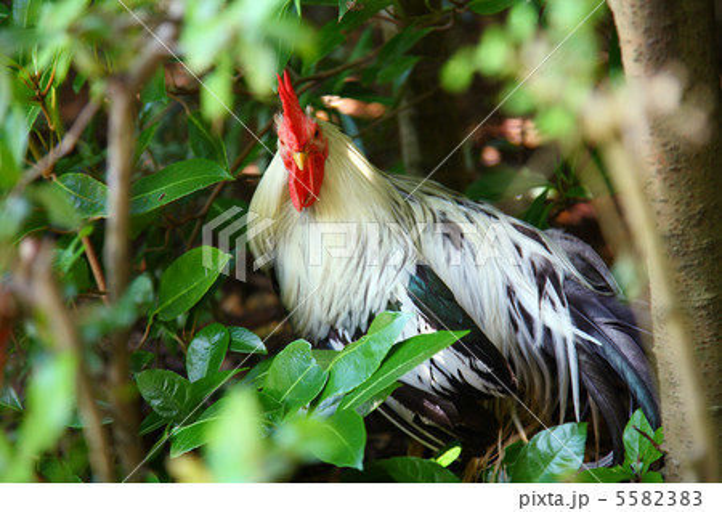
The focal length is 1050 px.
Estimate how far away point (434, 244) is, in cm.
95.4
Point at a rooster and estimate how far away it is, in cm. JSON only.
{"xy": [446, 288], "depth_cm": 92.0}
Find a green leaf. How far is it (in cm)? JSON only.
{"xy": [401, 363], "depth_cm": 74.4}
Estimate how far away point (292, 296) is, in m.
0.983
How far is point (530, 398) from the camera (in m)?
0.952
